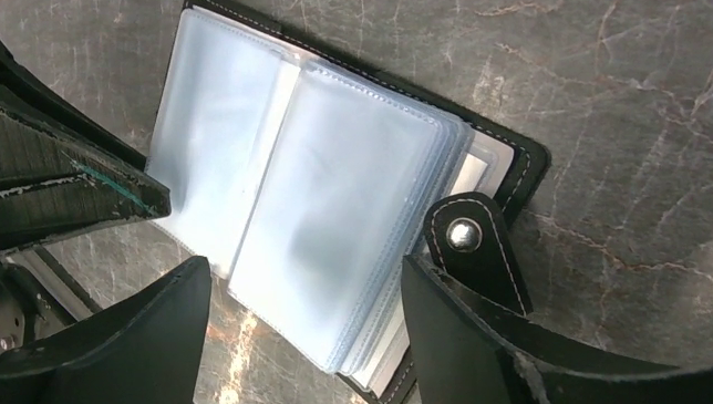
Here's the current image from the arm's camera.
How far does the camera sit from the snap strap at (474, 248)?
A: 0.134 metres
B: 0.276 metres
A
How far does the camera sit from the spot at pixel (124, 207)?
A: 0.187 metres
B: 0.117 metres
A
How far does the camera sit from the spot at pixel (119, 386)?
A: 0.120 metres
B: 0.074 metres
C: 0.045 metres
B
How far does the camera sit from the spot at pixel (53, 13)?
A: 0.264 metres
B: 0.578 metres
C: 0.121 metres
D: 1.265 metres
A
How far does the camera sit from the spot at pixel (91, 193)?
A: 0.109 metres
B: 0.067 metres
C: 0.178 metres
D: 0.041 metres
C
How far does the camera sit from the spot at pixel (282, 96)?
A: 0.332 metres
B: 0.170 metres
B
Does the spot at pixel (546, 100) sit beyond the 0.3 metres mark from the camera?
A: Yes
B: No
B
